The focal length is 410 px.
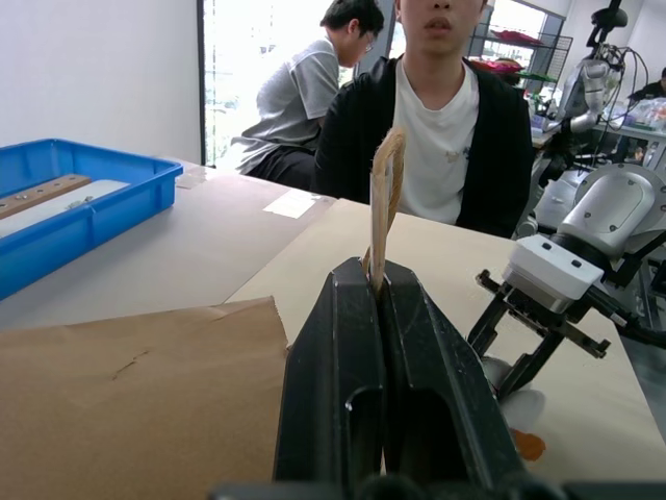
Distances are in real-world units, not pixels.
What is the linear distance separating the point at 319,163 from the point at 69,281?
672 millimetres

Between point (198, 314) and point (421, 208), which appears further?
point (421, 208)

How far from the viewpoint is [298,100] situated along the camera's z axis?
1.474 metres

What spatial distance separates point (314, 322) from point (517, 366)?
262 millimetres

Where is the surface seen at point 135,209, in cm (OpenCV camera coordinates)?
(-25.2, -5.4, 53.2)

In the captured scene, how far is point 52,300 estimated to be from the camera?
39.0 cm

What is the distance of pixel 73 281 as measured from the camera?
0.419 metres

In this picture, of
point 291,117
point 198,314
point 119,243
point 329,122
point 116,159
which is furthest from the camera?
point 291,117

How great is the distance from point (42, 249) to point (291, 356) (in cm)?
43.5

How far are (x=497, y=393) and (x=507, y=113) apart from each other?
31.08 inches

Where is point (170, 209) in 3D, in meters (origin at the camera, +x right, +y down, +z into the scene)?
(-0.234, -0.061, 0.602)

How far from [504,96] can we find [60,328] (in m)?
0.927

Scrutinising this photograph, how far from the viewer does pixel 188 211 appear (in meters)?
0.602

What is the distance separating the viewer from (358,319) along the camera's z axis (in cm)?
6.9

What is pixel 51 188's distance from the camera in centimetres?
53.8

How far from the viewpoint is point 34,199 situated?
0.502 meters

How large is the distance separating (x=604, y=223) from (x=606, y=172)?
4.9 cm

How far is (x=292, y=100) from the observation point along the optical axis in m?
1.471

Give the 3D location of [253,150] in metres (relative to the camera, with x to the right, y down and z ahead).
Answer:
(-0.278, -0.365, 1.488)

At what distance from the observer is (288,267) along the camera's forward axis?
0.498 m

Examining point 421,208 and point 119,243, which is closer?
point 119,243

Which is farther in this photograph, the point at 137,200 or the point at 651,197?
the point at 137,200

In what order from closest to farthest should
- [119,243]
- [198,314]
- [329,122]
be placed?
[198,314]
[119,243]
[329,122]
